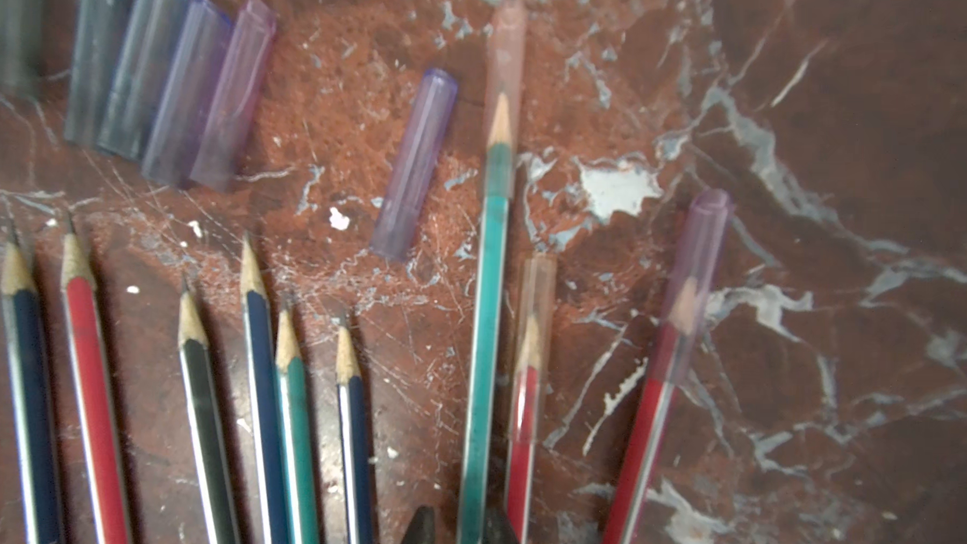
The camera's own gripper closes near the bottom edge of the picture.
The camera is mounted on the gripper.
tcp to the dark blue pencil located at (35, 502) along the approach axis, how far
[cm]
0.8
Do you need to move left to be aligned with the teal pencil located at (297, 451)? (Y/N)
Y
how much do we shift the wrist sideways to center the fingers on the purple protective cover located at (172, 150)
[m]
left: 0.078
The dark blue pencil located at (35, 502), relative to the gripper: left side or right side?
left
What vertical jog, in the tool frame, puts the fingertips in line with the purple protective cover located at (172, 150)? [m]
up: 0.081
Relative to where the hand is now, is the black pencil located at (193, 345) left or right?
left
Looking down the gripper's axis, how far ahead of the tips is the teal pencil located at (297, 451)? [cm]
1.3
